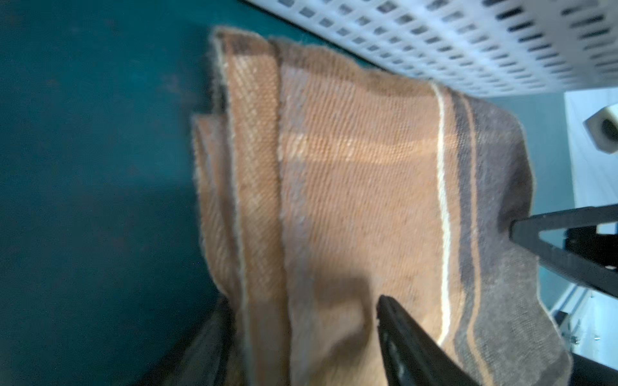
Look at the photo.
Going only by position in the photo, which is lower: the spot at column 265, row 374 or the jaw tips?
the spot at column 265, row 374
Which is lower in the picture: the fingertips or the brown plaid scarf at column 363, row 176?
the fingertips
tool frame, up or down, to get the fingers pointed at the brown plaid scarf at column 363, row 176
up
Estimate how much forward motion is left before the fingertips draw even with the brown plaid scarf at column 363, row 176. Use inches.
approx. 1.1 in
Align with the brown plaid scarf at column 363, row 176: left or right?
right
